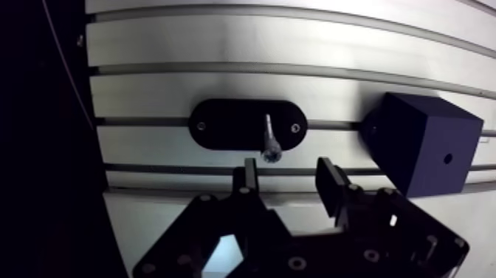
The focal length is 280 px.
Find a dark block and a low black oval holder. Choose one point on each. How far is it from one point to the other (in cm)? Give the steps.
Dark block: at (419, 131), depth ≈ 19.0 cm
Low black oval holder: at (228, 120), depth ≈ 23.8 cm
Difference in the image plane ≈ 15.2 cm
Depth difference = 23.8 - 19.0 = 4.8 cm
Straight-line distance = √(difference in the image plane² + depth difference²) = √(15.2² + 4.8²) = 15.9 cm
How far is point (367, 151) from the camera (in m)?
0.27
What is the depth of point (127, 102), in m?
0.25
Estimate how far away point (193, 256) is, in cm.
10.1
